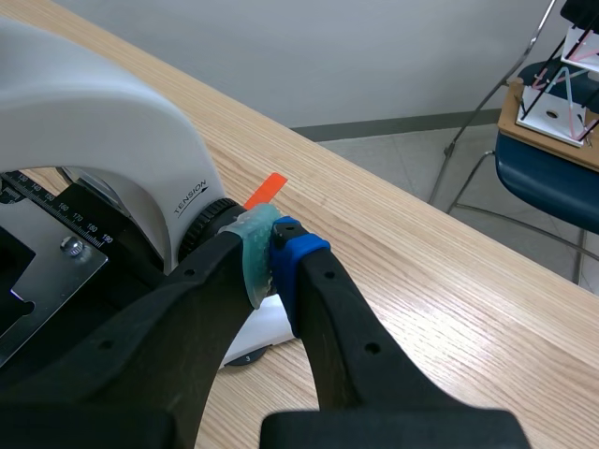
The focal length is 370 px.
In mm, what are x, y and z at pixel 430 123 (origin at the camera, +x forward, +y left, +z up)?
(1491, -512, 407)

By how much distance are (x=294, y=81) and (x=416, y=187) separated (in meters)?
0.608

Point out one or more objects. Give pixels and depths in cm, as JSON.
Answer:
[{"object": "blue chair", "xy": [552, 167], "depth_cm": 88.9}]

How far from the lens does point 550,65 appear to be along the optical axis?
0.934 metres

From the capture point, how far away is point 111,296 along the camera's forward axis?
16.2cm

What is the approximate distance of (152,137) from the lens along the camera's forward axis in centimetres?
15.7

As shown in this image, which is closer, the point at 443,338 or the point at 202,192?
the point at 202,192

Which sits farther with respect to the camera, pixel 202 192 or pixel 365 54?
pixel 365 54

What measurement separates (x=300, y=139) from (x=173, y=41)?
0.691m

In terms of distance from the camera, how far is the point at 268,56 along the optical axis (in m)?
1.060

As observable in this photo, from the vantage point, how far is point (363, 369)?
6.2cm

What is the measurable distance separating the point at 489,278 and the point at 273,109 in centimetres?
100.6

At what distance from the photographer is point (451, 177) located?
1442 mm

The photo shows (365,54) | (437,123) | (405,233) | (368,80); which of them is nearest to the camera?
(405,233)

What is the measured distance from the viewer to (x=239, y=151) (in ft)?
1.448

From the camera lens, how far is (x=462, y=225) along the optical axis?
413 mm

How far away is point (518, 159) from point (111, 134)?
0.972 meters

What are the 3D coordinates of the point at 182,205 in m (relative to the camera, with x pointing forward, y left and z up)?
(0.199, 0.067, 0.009)
